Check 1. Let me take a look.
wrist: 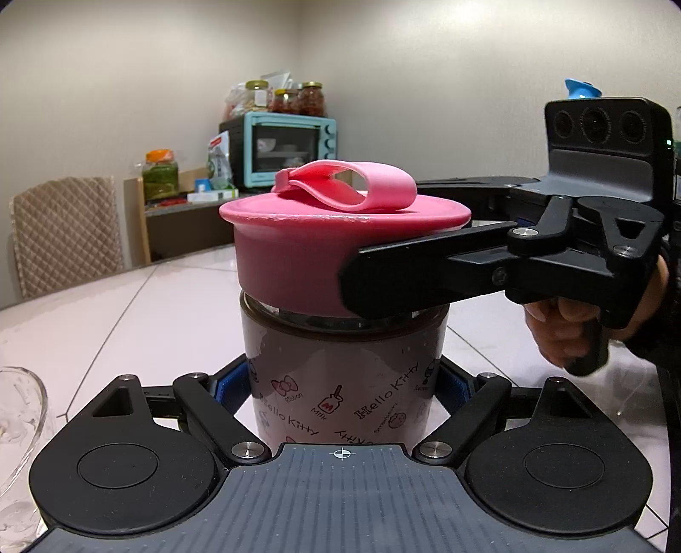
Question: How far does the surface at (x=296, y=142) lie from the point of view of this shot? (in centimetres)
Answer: The camera is separated from the surface at (x=296, y=142) by 118.5 centimetres.

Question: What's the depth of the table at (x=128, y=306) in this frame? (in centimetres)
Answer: The camera sees the table at (x=128, y=306) at a depth of 33.3 centimetres.

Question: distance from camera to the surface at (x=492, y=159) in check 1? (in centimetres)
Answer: The z-distance from the camera to the surface at (x=492, y=159) in check 1 is 86.8 centimetres.

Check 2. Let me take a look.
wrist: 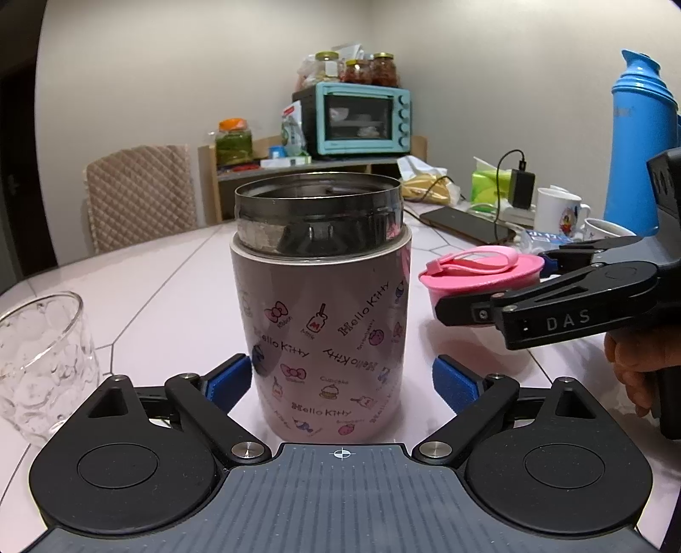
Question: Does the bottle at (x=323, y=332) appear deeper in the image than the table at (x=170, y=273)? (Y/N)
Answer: N

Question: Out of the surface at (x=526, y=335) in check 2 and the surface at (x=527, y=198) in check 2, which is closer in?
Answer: Between the surface at (x=526, y=335) in check 2 and the surface at (x=527, y=198) in check 2, the one closer to the camera is the surface at (x=526, y=335) in check 2.

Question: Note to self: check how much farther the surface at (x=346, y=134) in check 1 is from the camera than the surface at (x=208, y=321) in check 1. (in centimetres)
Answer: Compared with the surface at (x=208, y=321) in check 1, the surface at (x=346, y=134) in check 1 is farther from the lens by 93.6 centimetres.

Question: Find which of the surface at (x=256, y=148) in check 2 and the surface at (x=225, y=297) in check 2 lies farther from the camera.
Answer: When the surface at (x=256, y=148) in check 2 and the surface at (x=225, y=297) in check 2 are compared by camera distance, the farther is the surface at (x=256, y=148) in check 2.

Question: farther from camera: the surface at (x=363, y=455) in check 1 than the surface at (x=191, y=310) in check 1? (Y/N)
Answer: N

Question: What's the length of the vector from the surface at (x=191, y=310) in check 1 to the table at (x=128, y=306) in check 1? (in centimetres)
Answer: The Euclidean distance from the surface at (x=191, y=310) in check 1 to the table at (x=128, y=306) in check 1 measures 9.4 centimetres.

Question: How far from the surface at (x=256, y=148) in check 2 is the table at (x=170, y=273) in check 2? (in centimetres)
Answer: The estimated distance from the surface at (x=256, y=148) in check 2 to the table at (x=170, y=273) in check 2 is 99.6 centimetres.

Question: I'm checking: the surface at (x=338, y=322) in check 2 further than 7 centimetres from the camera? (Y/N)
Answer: Y

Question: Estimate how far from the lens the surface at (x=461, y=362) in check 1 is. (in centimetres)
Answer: The surface at (x=461, y=362) in check 1 appears at a camera distance of 25.4 centimetres.

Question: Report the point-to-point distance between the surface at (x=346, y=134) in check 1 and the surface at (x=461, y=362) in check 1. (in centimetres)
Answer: Going straight from the surface at (x=346, y=134) in check 1 to the surface at (x=461, y=362) in check 1 covers 121.0 centimetres.

